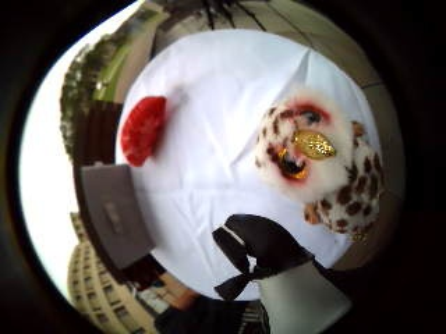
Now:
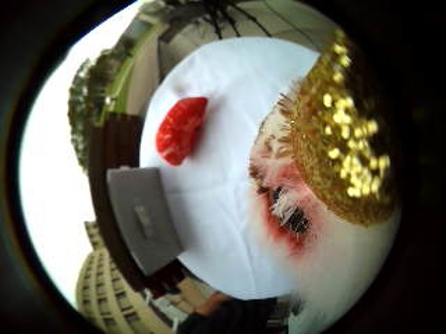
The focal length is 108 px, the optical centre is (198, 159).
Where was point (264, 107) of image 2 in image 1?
[224, 109]
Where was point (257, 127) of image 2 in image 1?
[212, 129]
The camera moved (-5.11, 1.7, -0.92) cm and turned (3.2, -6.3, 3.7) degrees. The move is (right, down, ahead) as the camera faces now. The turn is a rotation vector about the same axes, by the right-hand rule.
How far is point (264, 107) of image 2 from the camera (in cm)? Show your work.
In image 1: (224, 109)
Lens distortion: too large to triangulate
Depth: about 12.4 cm
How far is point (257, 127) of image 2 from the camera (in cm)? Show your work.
In image 1: (212, 129)
Lens distortion: too large to triangulate
Depth: about 13.5 cm
